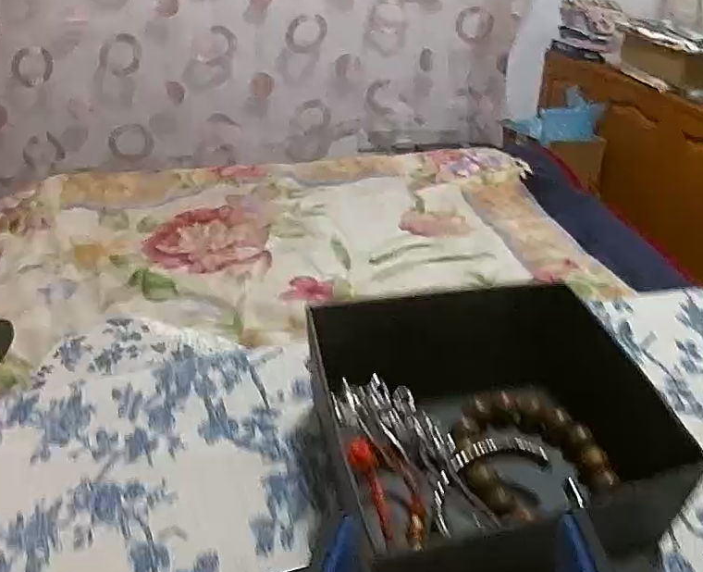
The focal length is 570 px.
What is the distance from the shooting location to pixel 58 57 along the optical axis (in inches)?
66.39

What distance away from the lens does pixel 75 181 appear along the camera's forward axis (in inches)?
48.96

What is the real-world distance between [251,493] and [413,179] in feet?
3.797

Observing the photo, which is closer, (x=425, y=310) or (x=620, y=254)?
(x=425, y=310)

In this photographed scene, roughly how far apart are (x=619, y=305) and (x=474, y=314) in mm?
147

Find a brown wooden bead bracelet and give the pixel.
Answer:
[536, 439]

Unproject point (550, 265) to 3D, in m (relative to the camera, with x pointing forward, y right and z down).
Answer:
(0.982, 0.355, -0.043)

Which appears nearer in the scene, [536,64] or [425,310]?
[425,310]

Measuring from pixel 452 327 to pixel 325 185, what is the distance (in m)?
1.066

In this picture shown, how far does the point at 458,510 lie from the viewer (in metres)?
0.215

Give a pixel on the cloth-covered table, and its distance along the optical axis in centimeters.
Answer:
(92, 540), 21.1 centimeters

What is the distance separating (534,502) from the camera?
22.1 cm

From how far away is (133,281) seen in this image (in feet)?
3.089

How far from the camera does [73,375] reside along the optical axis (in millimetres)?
615

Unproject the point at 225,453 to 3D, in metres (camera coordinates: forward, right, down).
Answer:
(0.254, -0.061, 0.075)

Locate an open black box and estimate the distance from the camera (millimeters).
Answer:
[637, 392], 213 millimeters

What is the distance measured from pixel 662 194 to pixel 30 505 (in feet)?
5.967

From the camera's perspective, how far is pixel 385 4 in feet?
6.243

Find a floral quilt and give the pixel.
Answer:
(240, 244)

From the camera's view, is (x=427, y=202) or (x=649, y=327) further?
(x=427, y=202)

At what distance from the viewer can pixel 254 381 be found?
0.970ft
